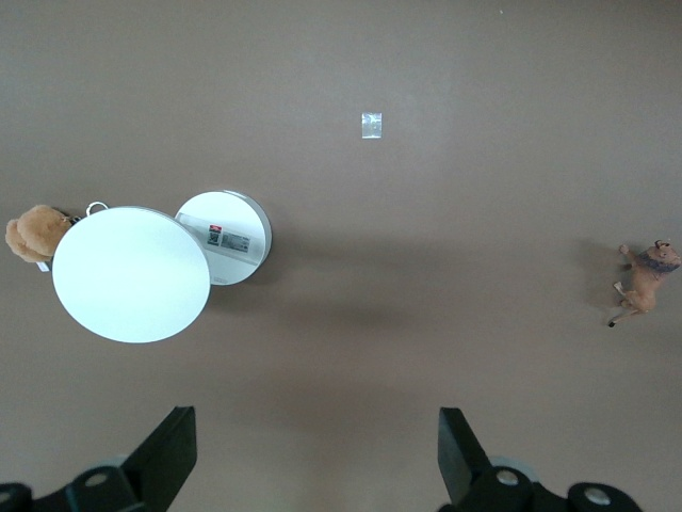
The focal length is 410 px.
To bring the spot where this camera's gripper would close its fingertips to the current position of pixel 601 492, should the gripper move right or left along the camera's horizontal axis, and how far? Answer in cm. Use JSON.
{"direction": "right", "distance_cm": 7.0}

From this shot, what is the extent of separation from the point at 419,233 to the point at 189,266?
0.304 m

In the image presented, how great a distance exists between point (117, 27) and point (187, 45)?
3.31 inches

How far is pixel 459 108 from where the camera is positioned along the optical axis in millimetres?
502

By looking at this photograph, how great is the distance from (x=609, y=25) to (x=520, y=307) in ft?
1.163

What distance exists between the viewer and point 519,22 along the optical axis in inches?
18.83

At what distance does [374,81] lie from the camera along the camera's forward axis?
1.629 ft

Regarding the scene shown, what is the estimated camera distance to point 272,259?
550mm

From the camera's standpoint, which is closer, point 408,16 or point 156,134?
point 408,16

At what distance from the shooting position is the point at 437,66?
0.491m

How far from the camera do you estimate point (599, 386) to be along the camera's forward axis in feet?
1.915

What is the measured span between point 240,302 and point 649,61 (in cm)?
58.8

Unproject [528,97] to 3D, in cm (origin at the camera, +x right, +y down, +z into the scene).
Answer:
(22.3, -19.8, 49.7)

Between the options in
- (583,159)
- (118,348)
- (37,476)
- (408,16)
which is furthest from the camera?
(37,476)

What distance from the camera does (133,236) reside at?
32.1cm

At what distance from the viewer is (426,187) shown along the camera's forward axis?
0.524 metres

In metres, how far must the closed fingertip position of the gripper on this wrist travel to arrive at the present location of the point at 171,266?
0.221

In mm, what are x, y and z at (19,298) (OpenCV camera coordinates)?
(-453, 52, 571)

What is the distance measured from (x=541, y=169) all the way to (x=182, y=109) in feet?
1.490

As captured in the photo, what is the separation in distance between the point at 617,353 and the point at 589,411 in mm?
94

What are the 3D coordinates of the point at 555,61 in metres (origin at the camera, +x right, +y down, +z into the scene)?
(0.252, -0.237, 0.487)

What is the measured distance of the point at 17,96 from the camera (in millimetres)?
509

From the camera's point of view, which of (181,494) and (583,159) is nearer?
(583,159)

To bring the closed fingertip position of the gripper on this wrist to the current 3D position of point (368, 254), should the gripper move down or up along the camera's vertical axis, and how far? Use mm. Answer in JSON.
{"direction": "up", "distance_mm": 70}

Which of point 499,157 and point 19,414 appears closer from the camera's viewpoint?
point 499,157

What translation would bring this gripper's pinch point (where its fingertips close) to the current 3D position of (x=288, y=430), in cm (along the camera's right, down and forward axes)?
(-7.3, 18.9, 44.5)

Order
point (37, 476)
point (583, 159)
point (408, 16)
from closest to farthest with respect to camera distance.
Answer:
point (408, 16)
point (583, 159)
point (37, 476)
